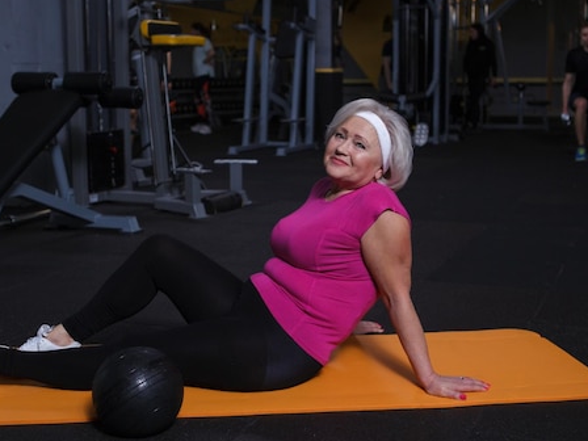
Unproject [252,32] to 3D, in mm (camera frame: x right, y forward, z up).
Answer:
(-367, 7381, 1669)

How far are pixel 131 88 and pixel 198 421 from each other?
230cm

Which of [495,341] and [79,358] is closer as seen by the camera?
[79,358]

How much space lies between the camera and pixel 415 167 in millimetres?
6864

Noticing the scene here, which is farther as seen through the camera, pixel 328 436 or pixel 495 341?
pixel 495 341

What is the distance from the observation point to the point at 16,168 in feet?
10.1

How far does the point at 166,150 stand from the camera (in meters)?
4.60

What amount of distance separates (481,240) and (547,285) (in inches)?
32.3

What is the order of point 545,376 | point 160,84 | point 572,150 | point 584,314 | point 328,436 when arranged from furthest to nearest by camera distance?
point 572,150 → point 160,84 → point 584,314 → point 545,376 → point 328,436

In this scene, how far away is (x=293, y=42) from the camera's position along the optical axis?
25.2 ft

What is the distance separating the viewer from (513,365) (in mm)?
2139

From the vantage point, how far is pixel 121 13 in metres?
4.62

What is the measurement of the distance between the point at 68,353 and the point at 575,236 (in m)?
2.79

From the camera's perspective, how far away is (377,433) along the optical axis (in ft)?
5.69

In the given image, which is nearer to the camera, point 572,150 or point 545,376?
point 545,376

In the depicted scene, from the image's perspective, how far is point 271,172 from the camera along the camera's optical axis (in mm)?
6537

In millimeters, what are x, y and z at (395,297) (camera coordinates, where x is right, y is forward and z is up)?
(216, 1783, -163)

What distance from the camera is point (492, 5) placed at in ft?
49.6

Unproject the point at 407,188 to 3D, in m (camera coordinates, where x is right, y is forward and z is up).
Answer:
(0.76, 5.65, 0.22)

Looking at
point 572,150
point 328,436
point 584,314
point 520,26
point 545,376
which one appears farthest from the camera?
point 520,26

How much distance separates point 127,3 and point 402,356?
10.6 ft

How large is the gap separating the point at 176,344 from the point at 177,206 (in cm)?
278

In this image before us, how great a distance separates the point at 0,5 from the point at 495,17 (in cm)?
657
